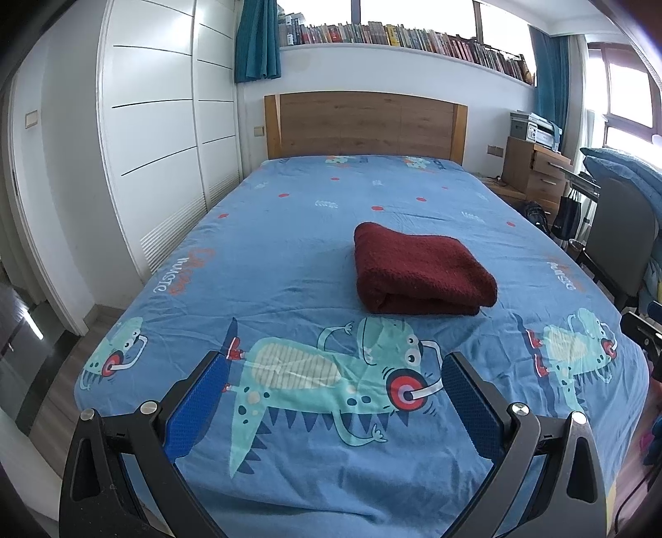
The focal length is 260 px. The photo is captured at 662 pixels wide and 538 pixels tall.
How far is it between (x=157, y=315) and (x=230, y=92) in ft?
6.070

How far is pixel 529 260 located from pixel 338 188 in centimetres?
78.1

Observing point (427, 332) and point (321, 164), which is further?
point (321, 164)

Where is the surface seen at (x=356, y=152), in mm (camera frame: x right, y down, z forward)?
(182, -964, 1772)

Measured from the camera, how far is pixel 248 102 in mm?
1594

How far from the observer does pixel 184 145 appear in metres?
1.063

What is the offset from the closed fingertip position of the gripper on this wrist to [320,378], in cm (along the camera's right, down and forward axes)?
(-1.7, 10.6, 21.4)

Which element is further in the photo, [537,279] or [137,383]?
[537,279]

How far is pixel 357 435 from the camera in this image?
27.3 centimetres

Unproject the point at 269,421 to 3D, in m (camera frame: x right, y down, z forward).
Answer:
(-0.081, 0.185, 0.287)

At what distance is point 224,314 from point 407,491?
0.413 metres

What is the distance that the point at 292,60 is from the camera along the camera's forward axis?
139.8cm

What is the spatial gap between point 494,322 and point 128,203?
1.214 metres

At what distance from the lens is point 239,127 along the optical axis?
171.7 centimetres

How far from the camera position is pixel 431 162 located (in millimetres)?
1616

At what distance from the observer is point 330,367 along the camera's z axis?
14.10 inches

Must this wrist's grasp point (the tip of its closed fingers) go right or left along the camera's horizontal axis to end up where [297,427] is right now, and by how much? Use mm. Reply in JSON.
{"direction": "left", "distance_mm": 44}

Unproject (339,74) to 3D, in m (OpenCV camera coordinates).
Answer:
(0.052, -1.536, 1.464)

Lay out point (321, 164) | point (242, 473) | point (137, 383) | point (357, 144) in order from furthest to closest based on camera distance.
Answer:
point (357, 144), point (321, 164), point (137, 383), point (242, 473)

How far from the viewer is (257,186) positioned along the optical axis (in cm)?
110.3

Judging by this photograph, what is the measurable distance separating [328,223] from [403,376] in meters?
0.516

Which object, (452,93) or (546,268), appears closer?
(546,268)

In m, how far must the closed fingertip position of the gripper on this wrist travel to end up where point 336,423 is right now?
0.216

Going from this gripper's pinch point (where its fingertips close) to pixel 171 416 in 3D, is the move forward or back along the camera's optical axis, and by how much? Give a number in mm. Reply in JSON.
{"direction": "back", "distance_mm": 70}

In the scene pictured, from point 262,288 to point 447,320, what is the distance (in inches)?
14.22

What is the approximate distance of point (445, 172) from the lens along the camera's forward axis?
4.742 ft

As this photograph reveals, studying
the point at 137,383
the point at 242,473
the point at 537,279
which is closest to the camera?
the point at 242,473
